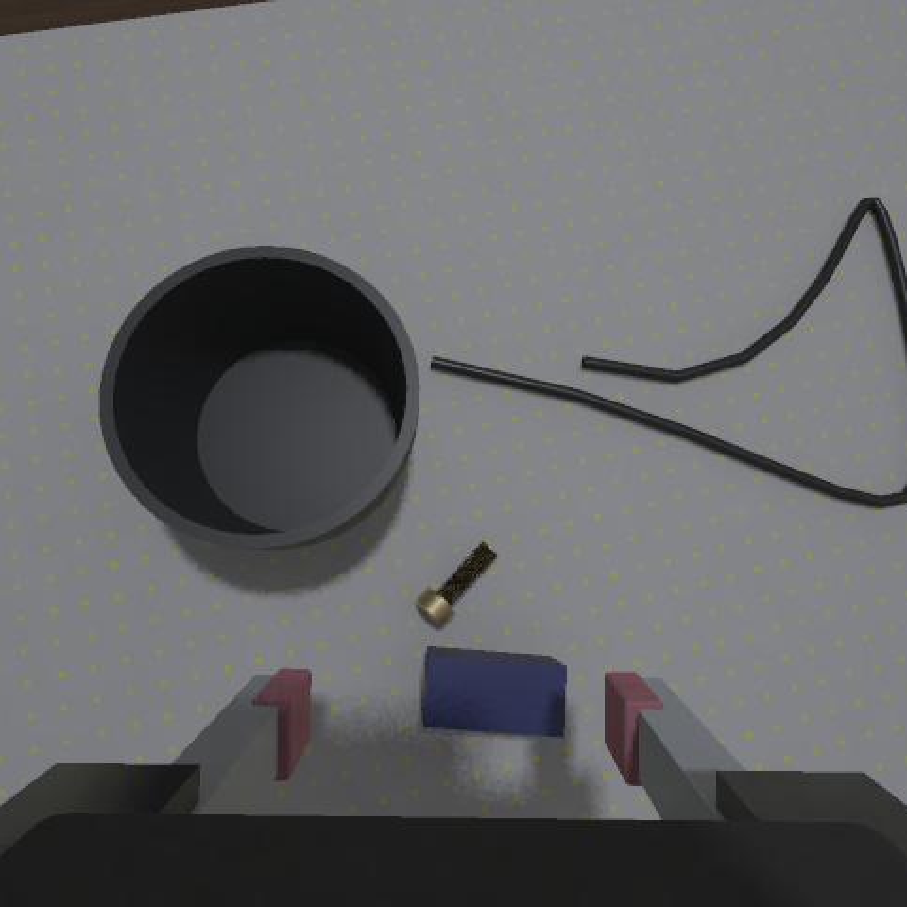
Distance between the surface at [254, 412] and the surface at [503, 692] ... 12 centimetres
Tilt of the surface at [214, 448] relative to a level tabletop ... 0 deg
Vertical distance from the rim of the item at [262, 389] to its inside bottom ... 5 centimetres
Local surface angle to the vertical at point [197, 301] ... 1 deg
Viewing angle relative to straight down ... 12 deg
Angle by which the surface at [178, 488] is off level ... 86 deg
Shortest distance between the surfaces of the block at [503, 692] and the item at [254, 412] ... 4 centimetres
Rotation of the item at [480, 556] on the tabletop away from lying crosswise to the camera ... 46 deg
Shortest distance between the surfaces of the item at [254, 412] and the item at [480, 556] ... 3 centimetres
